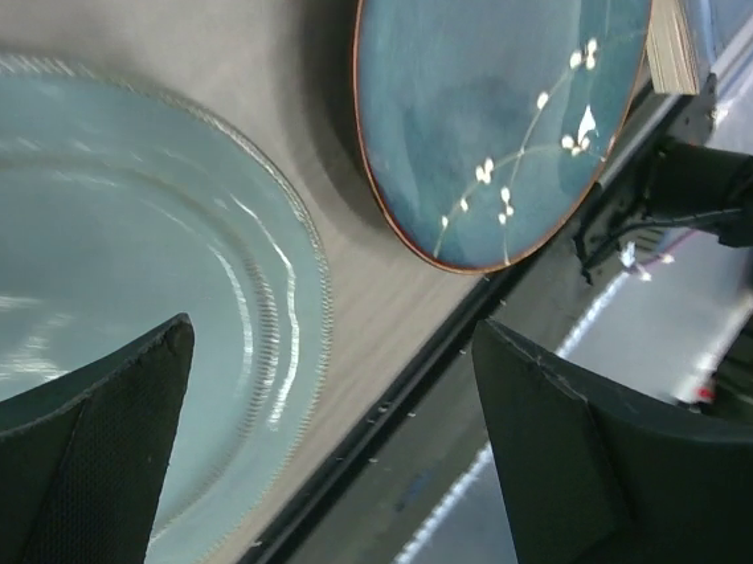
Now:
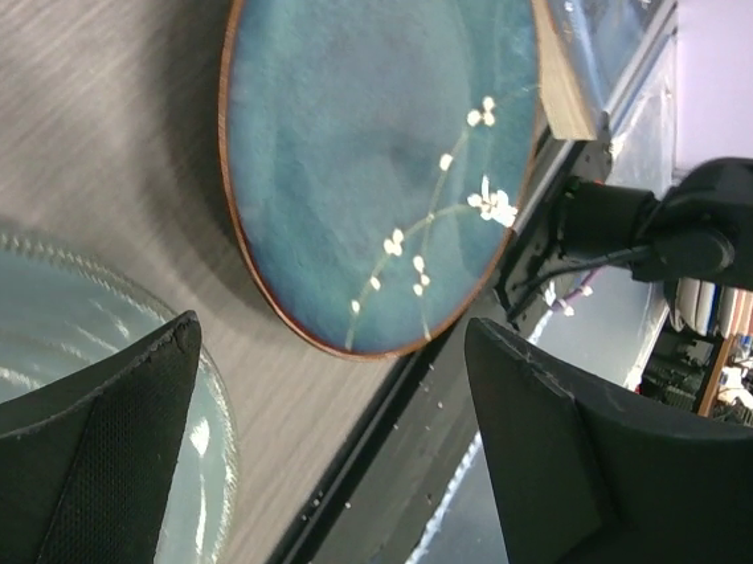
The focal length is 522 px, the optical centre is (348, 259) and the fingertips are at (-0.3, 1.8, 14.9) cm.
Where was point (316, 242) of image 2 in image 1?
[418, 156]
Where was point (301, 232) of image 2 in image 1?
[406, 146]
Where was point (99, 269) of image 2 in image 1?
[246, 145]
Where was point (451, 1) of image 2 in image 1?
out of view
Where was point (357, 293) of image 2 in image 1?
[447, 210]
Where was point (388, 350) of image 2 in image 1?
[471, 267]
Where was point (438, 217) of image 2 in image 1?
[528, 154]
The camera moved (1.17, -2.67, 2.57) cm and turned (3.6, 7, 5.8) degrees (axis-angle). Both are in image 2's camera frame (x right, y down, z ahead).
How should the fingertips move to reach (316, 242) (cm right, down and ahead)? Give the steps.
In image 1: (418, 156)
Lens distortion: small
With the camera's turn undone = (418, 156) rotated by (-3.6, -7, -5.8) degrees = (345, 187)
Parallax in y = 187 - 242 = -55 px
Pixels from centre = 187 - 259 = -72 px
Depth = (focal length * move down - pixels from centre * move ahead) / parallax = (522 * (-2.67) - (-72) * 2.57) / (-55) = (-1393.74 - (-185.04)) / (-55) = -1208.7 / (-55) = 22.0 cm
Right of the camera = (x - centre x) * depth / focal length = (316 - 348) * 22.0 / 522 = -1.3 cm
Down from the camera = (y - centre y) * depth / focal length = (242 - 259) * 22.0 / 522 = -0.7 cm
From the fingertips = (right, down, depth) - fingertips = (-1.3, -0.7, 22.0) - (-0.3, 1.8, 14.9) = (-1.0, -2.5, 7.1) cm
Would the fingertips close on that exact spot? no
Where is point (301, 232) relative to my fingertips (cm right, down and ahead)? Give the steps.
In image 1: (406, 146)
Lens distortion: small
With the camera's turn undone = (406, 146) rotated by (-3.6, -7, -5.8) degrees = (332, 178)
Parallax in y = 178 - 232 = -54 px
Pixels from centre = 178 - 259 = -81 px
Depth = (focal length * move down - pixels from centre * move ahead) / parallax = (522 * (-2.67) - (-81) * 2.57) / (-54) = (-1393.74 - (-208.17)) / (-54) = -1185.57 / (-54) = 22.0 cm
Right of the camera = (x - centre x) * depth / focal length = (301 - 348) * 22.0 / 522 = -2.0 cm
Down from the camera = (y - centre y) * depth / focal length = (232 - 259) * 22.0 / 522 = -1.1 cm
From the fingertips = (right, down, depth) - fingertips = (-2.0, -1.1, 22.0) - (-0.3, 1.8, 14.9) = (-1.7, -2.9, 7.1) cm
Would the fingertips close on that exact spot? no
